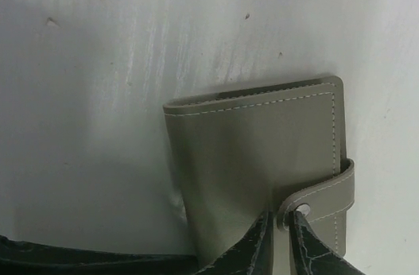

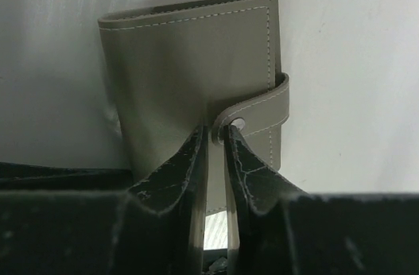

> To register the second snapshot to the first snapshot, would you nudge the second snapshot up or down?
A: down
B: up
A
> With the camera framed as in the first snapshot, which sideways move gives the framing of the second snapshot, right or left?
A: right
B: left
A
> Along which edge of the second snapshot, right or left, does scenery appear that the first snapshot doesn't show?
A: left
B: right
B
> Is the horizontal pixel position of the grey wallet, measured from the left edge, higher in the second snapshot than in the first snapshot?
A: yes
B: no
B
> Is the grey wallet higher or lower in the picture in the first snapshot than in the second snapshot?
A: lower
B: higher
A
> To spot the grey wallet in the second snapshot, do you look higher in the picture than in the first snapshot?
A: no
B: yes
B
